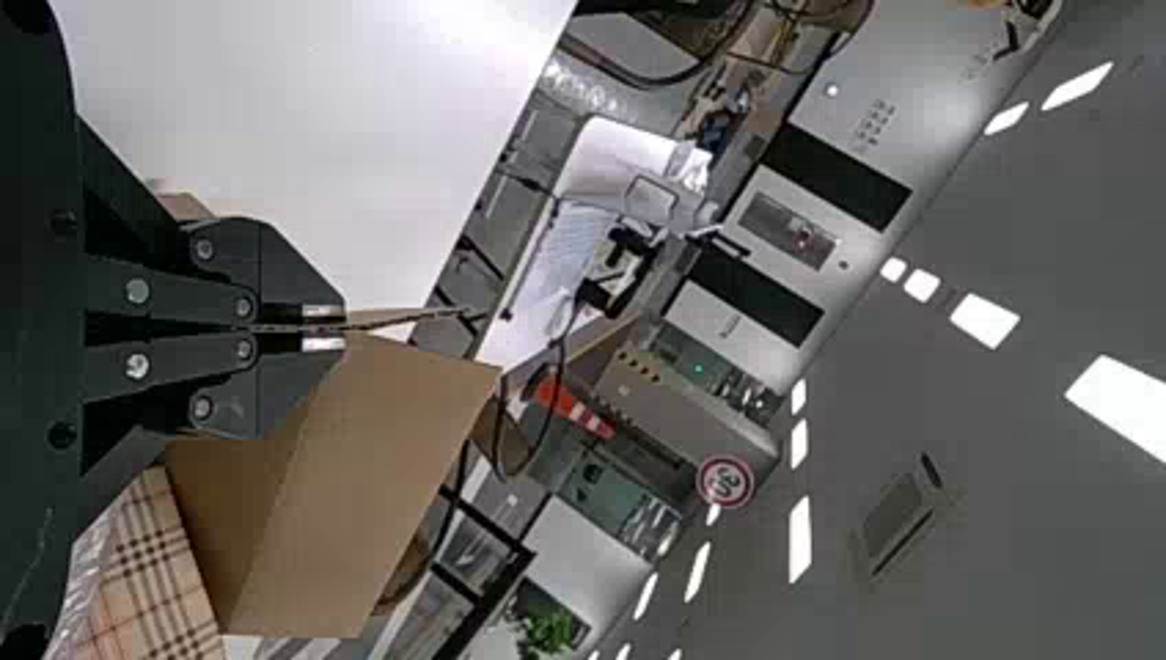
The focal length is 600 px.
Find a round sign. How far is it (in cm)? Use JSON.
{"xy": [724, 482], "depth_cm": 490.2}
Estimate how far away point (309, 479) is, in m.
0.242
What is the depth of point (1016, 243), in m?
4.998
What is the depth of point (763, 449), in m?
7.917
